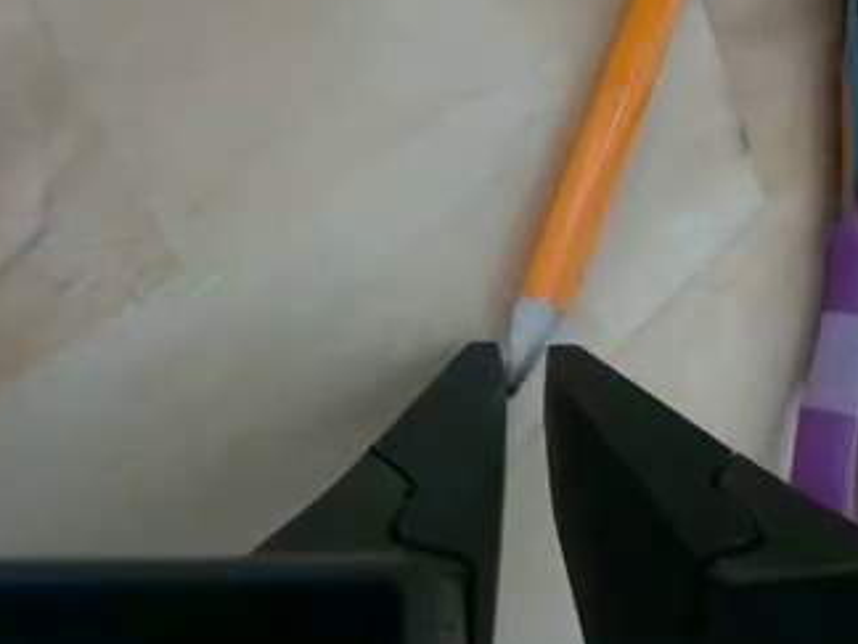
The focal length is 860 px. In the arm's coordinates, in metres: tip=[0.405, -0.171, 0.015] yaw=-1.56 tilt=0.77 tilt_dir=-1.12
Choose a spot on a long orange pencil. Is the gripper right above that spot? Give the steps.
Long orange pencil: pixel (578, 210)
Going straight down, the gripper lands at: (502, 374)
Error right in the image ≈ 0.011 m
Error up in the image ≈ 0.021 m
Image right, in the arm's axes = (cos(yaw), sin(yaw)) = (cos(-1.56), sin(-1.56)) = (0.011, -1.000)
Image up, in the arm's axes = (-sin(yaw), cos(yaw)) = (1.000, 0.011)
Move = error right × image right + error up × image up = 0.011 × (0.011, -1.000) + 0.021 × (1.000, 0.011) = (0.021, -0.011) m
Goal = tip + move = (0.405, -0.171) + (0.021, -0.011) = (0.426, -0.182) m
Distance to move = √(0.021² + (-0.011)²) = 0.024 m
Lined up (within 0.02 m)? 0.024 ≥ 0.02, so no
